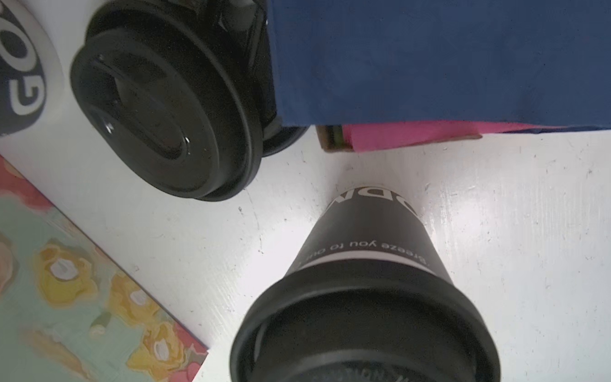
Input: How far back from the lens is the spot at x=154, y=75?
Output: approximately 15.0 centimeters
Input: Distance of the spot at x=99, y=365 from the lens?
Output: approximately 19.5 centimeters
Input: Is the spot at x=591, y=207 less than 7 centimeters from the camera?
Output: no
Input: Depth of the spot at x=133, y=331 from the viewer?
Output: approximately 22.1 centimeters
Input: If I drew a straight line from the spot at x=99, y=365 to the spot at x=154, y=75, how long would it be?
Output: approximately 16.3 centimeters
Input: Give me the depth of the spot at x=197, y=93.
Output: approximately 14.5 centimeters
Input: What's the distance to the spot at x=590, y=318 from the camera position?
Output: approximately 18.3 centimeters
